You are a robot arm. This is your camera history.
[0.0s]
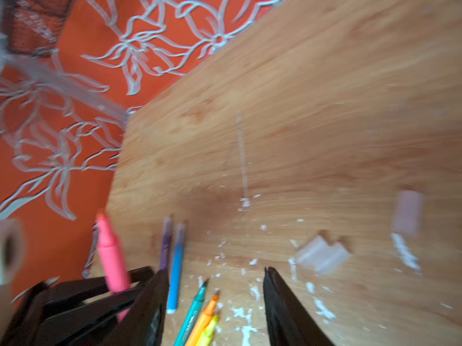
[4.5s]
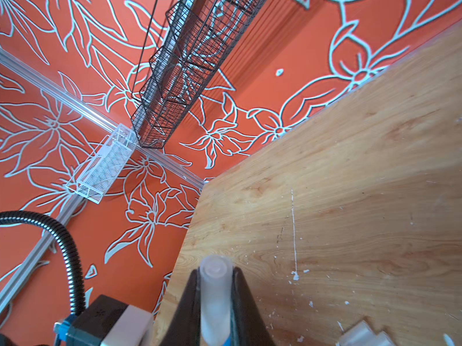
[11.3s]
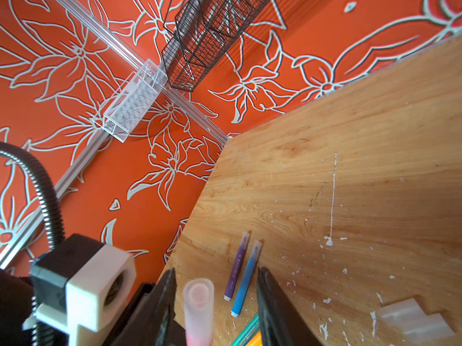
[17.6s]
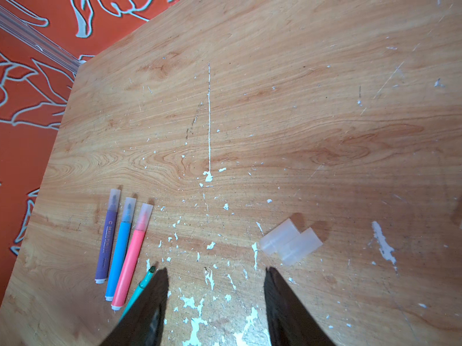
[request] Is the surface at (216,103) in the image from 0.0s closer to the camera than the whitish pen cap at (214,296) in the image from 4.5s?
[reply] Nope.
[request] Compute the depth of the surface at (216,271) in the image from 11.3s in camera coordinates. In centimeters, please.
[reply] 47.7 centimetres.
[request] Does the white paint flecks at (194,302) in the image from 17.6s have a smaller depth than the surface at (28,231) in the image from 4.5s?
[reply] Yep.
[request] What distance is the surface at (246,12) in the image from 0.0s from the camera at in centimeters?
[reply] 42.8 centimetres.
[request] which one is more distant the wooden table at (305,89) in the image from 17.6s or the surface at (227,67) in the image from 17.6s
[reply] The surface at (227,67) in the image from 17.6s.
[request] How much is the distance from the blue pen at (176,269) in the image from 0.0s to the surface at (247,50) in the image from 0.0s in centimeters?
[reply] 42.3 centimetres.
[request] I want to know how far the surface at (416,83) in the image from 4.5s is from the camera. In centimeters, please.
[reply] 33.7 centimetres.
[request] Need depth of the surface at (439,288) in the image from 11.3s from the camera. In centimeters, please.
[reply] 21.4 centimetres.
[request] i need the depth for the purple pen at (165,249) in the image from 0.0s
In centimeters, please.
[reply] 37.0 centimetres.
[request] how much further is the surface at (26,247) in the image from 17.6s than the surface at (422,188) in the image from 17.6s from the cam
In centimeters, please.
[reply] 28.5 centimetres.
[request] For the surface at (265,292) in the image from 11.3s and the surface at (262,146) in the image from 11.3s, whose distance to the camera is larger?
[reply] The surface at (262,146) in the image from 11.3s.
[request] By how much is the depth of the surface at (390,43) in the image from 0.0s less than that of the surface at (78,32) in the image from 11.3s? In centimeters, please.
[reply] 41.6 centimetres.
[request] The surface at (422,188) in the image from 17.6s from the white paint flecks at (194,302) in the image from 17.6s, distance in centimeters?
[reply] 22.6 centimetres.
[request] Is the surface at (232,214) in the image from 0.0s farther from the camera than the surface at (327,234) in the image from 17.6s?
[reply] Yep.
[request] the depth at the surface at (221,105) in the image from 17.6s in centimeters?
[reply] 26.8 centimetres.
